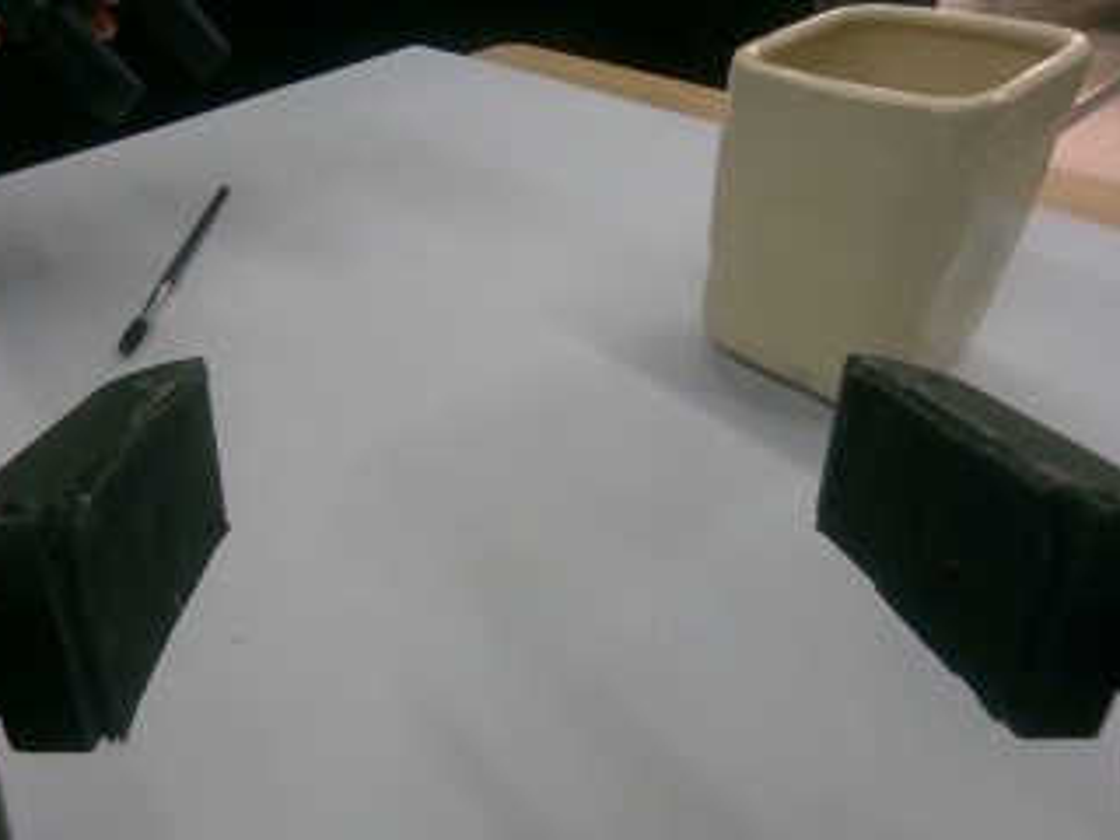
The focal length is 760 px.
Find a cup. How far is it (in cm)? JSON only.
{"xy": [876, 194], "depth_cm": 21.6}
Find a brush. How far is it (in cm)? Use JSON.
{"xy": [173, 271], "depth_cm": 39.0}
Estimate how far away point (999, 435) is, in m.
0.077
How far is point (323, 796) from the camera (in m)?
0.184
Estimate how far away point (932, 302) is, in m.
0.236
